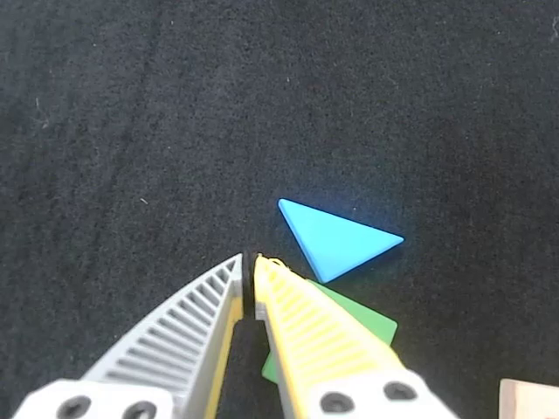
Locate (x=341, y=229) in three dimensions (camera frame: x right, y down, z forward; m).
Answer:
(0.026, 0.009, 0.144)

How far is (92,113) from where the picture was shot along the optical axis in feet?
0.512

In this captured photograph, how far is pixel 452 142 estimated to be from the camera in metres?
0.159

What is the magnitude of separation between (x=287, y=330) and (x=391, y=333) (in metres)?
0.056

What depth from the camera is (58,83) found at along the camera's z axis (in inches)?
6.25

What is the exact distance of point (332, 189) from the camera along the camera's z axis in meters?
0.152

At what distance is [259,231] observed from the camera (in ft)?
0.482

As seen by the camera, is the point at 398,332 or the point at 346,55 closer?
the point at 398,332

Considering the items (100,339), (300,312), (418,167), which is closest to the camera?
(300,312)

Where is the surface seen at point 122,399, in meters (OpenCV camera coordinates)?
(-0.025, 0.033, 0.067)

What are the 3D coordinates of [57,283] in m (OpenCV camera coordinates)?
(-0.075, 0.027, 0.140)

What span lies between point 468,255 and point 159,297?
0.372 feet

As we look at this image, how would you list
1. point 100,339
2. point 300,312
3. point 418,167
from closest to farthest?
point 300,312 → point 100,339 → point 418,167

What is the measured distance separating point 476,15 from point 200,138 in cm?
13.2

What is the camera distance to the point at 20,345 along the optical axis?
13.4 cm

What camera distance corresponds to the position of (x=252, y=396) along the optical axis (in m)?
0.134

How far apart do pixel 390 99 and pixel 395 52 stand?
0.88 inches

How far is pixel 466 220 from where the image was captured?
0.151m

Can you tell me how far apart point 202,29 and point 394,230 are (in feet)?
0.373

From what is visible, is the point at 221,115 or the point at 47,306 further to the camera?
the point at 221,115

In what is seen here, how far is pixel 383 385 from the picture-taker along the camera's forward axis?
7.1 cm

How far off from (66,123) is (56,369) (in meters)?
0.089

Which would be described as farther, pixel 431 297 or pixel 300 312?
pixel 431 297
